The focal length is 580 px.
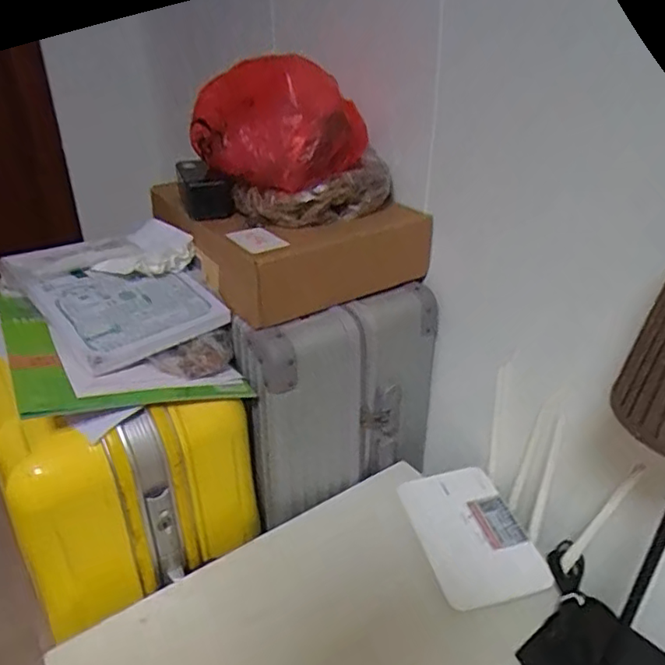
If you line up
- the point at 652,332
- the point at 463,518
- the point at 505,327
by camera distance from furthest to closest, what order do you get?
the point at 505,327 → the point at 463,518 → the point at 652,332

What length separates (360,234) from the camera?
0.691 meters

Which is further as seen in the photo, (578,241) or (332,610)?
(578,241)

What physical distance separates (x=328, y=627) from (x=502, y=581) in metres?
0.198

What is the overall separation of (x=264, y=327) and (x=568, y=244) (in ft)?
1.335

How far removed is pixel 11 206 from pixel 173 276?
0.202 meters

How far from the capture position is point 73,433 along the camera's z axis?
0.573 metres

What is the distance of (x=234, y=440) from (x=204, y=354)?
105 millimetres

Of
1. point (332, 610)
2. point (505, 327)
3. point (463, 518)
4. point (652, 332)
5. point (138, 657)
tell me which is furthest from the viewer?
point (505, 327)

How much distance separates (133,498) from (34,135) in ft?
1.191

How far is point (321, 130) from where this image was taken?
673 mm

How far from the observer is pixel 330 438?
74.0cm

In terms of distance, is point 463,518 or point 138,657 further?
point 463,518

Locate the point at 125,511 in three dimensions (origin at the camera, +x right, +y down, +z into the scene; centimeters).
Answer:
(-21.6, 18.8, 60.8)

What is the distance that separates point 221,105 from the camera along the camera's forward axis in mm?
707

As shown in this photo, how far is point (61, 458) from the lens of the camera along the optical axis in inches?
22.31

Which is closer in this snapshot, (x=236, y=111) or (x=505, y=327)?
(x=236, y=111)

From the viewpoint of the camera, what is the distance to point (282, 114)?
2.152 feet

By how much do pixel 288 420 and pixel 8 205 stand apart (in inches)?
16.51

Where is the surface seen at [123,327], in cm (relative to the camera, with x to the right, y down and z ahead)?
(-23.2, -0.6, 64.4)

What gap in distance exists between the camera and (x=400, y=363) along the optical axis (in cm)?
77.5

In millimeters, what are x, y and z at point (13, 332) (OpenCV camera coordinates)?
(-374, 0, 681)

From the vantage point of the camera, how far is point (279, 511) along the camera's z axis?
74.4 centimetres
